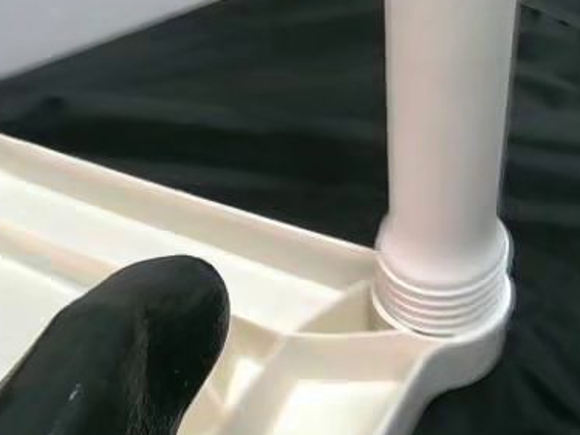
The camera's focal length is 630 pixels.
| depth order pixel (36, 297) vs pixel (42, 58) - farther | Pixel (42, 58). |
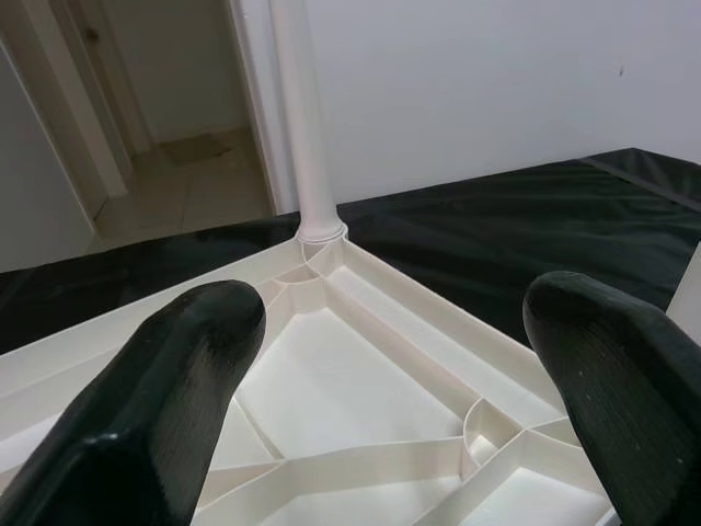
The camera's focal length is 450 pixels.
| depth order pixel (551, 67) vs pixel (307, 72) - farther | Pixel (551, 67). |
